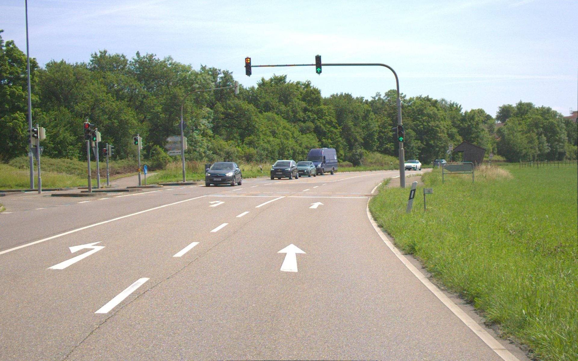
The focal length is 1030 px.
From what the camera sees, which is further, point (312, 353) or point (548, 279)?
point (548, 279)

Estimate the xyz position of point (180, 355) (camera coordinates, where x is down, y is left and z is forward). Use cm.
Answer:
(141, 85, 816)

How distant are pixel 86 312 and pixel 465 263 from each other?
5.34m

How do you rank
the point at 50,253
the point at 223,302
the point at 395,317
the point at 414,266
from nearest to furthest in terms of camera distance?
the point at 395,317 → the point at 223,302 → the point at 414,266 → the point at 50,253

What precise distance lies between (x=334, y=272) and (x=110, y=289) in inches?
145

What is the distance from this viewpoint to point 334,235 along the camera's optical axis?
21714mm

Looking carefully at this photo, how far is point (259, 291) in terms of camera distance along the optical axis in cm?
1221

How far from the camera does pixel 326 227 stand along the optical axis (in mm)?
24234

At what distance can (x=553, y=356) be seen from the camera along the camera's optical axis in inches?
315

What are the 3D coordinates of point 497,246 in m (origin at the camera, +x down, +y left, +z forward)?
(1.01, -3.08, 15.09)

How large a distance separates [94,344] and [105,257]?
773cm

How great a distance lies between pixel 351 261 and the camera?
16.2m

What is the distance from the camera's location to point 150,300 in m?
11.4

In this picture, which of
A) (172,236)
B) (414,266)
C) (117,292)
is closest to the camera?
(117,292)

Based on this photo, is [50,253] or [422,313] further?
[50,253]

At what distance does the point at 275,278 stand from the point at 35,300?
3.50 m

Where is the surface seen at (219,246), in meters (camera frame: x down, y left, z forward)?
(1.24, 1.22, 18.62)

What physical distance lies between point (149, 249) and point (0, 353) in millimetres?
9434

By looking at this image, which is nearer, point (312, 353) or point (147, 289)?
point (312, 353)

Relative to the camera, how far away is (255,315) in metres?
10.4

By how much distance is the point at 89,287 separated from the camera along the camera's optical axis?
40.8 feet

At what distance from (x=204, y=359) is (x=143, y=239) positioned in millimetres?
12024

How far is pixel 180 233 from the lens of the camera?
22.1 m
